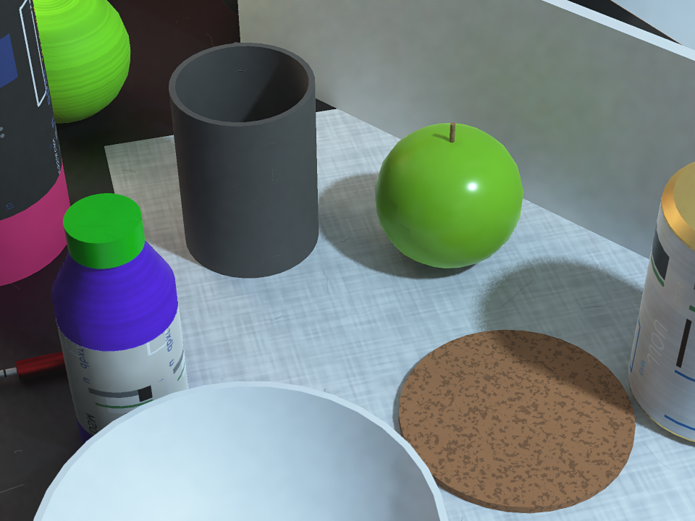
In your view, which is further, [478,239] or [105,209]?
[478,239]

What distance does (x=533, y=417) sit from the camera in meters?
0.60

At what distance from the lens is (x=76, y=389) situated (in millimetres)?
563

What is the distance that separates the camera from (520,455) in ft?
1.91

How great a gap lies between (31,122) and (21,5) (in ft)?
0.19

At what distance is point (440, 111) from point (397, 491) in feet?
0.85

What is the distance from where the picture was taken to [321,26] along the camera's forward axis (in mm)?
750

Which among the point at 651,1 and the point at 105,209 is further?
the point at 651,1

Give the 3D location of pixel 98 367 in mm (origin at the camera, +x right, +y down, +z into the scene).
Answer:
(-100, 43, 543)

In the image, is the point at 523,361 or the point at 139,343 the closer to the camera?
the point at 139,343

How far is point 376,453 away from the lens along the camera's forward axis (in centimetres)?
54.2

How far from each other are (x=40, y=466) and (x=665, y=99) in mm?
324

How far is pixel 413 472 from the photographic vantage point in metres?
0.53

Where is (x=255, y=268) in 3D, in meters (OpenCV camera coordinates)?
(-0.045, 0.004, 0.668)

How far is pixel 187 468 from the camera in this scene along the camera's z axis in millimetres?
556

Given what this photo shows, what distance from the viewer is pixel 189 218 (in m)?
0.67

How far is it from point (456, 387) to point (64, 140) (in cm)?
28.3
